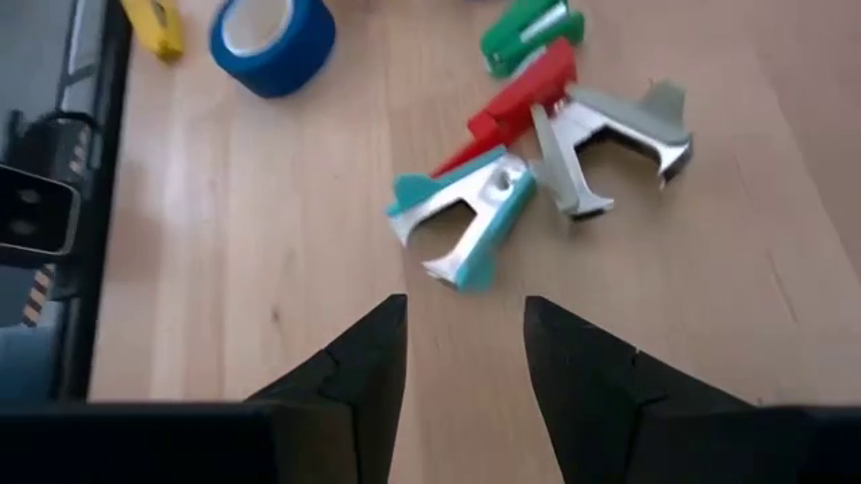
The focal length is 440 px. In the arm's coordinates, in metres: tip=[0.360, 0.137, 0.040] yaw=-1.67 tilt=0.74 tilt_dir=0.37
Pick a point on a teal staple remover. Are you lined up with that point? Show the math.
Teal staple remover: pixel (501, 199)
Spot straight below the gripper: (512, 330)
Gap right in the image ≈ 0.002 m
Gap up in the image ≈ 0.042 m
Image right, in the arm's axes = (cos(yaw), sin(yaw)) = (cos(-1.67), sin(-1.67)) = (-0.099, -0.995)
Image up, in the arm's axes = (-sin(yaw), cos(yaw)) = (0.995, -0.099)
Move = gap right * image right + gap up * image up = 0.002 * (-0.099, -0.995) + 0.042 * (0.995, -0.099) = (0.042, -0.006) m
Target = tip + move = (0.360, 0.137) + (0.042, -0.006) = (0.402, 0.131) m
Length of the move = sqrt(0.042^2 + (-0.006)^2) = 0.042 m
Lined up (within 0.02 m)? 0.042 >= 0.02, so no
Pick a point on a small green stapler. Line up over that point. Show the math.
Small green stapler: pixel (534, 31)
Spot straight below the gripper: (512, 330)
Gap right in the image ≈ 0.018 m
Gap up in the image ≈ 0.109 m
Image right, in the arm's axes = (cos(yaw), sin(yaw)) = (cos(-1.67), sin(-1.67)) = (-0.099, -0.995)
Image up, in the arm's axes = (-sin(yaw), cos(yaw)) = (0.995, -0.099)
Move = gap right * image right + gap up * image up = 0.018 * (-0.099, -0.995) + 0.109 * (0.995, -0.099) = (0.107, -0.029) m
Target = tip + move = (0.360, 0.137) + (0.107, -0.029) = (0.467, 0.108) m
Length of the move = sqrt(0.107^2 + (-0.029)^2) = 0.111 m
Lined up before moving (within 0.02 m)? 0.111 >= 0.02, so no
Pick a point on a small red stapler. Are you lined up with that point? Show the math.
Small red stapler: pixel (523, 105)
Spot straight below the gripper: (512, 330)
Gap right in the image ≈ 0.011 m
Gap up in the image ≈ 0.079 m
Image right, in the arm's axes = (cos(yaw), sin(yaw)) = (cos(-1.67), sin(-1.67)) = (-0.099, -0.995)
Image up, in the arm's axes = (-sin(yaw), cos(yaw)) = (0.995, -0.099)
Move = gap right * image right + gap up * image up = 0.011 * (-0.099, -0.995) + 0.079 * (0.995, -0.099) = (0.078, -0.019) m
Target = tip + move = (0.360, 0.137) + (0.078, -0.019) = (0.438, 0.118) m
Length of the move = sqrt(0.078^2 + (-0.019)^2) = 0.080 m
Lined up (within 0.02 m)? 0.080 >= 0.02, so no
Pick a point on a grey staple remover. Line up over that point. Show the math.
Grey staple remover: pixel (611, 128)
Spot straight below the gripper: (512, 330)
Gap right in the image ≈ 0.040 m
Gap up in the image ≈ 0.063 m
Image right, in the arm's axes = (cos(yaw), sin(yaw)) = (cos(-1.67), sin(-1.67)) = (-0.099, -0.995)
Image up, in the arm's axes = (-sin(yaw), cos(yaw)) = (0.995, -0.099)
Move = gap right * image right + gap up * image up = 0.040 * (-0.099, -0.995) + 0.063 * (0.995, -0.099) = (0.059, -0.046) m
Target = tip + move = (0.360, 0.137) + (0.059, -0.046) = (0.419, 0.091) m
Length of the move = sqrt(0.059^2 + (-0.046)^2) = 0.075 m
Lined up before moving (within 0.02 m)? 0.075 >= 0.02, so no
